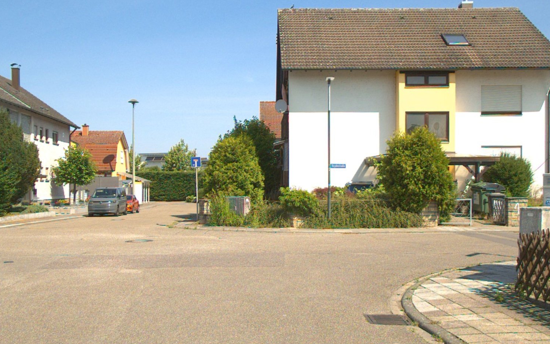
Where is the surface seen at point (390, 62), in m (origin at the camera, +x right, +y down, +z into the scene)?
(5.45, -4.95, 28.63)

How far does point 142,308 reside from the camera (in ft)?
24.6

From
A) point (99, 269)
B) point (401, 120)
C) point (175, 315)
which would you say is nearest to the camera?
point (175, 315)

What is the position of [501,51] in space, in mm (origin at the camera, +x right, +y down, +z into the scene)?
(11059, -5632, 29786)

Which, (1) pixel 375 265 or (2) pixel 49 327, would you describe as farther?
(1) pixel 375 265

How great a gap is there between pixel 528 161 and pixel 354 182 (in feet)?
26.4

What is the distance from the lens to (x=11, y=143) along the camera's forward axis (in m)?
30.5

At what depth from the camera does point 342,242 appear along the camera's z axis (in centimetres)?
1606

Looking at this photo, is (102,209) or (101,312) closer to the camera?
(101,312)

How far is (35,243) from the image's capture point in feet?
54.6

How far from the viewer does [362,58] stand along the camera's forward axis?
2897cm

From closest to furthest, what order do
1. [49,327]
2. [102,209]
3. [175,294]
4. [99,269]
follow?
[49,327]
[175,294]
[99,269]
[102,209]

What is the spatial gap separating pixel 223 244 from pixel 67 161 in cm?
3325

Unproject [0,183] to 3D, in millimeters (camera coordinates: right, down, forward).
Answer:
(-13542, 518, 29103)

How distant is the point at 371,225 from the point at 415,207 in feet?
5.90

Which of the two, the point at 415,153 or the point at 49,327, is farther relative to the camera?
the point at 415,153

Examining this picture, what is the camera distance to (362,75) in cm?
2917

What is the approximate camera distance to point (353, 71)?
2882 centimetres

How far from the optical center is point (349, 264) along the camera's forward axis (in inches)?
455

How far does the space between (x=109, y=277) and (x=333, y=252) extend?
214 inches

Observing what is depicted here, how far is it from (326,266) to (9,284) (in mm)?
5557

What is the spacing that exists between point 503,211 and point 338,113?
369 inches

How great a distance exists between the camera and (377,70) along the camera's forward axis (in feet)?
92.8
